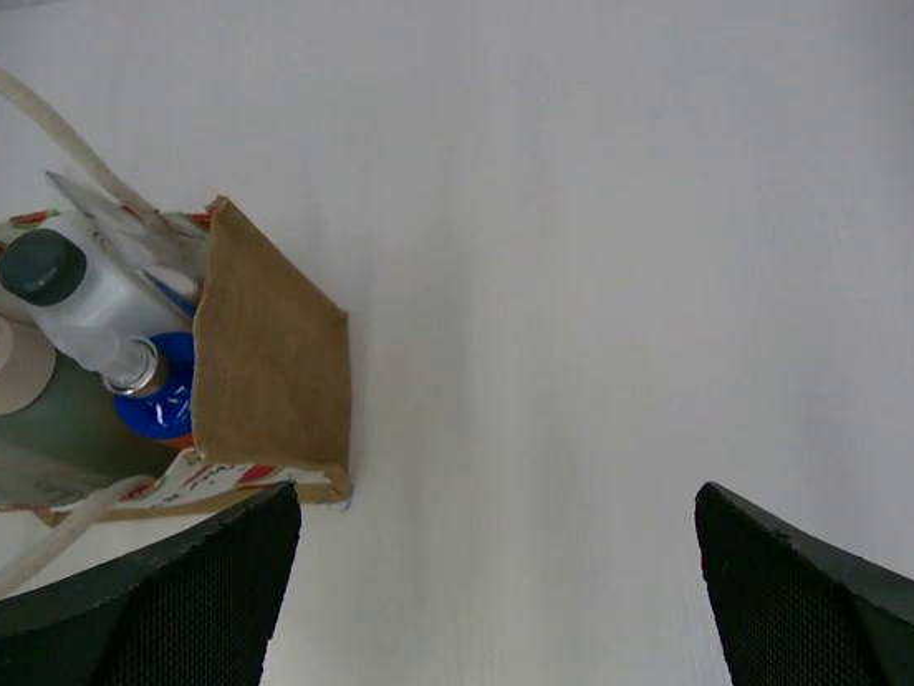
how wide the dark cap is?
~37 millimeters
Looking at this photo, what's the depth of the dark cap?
~296 millimeters
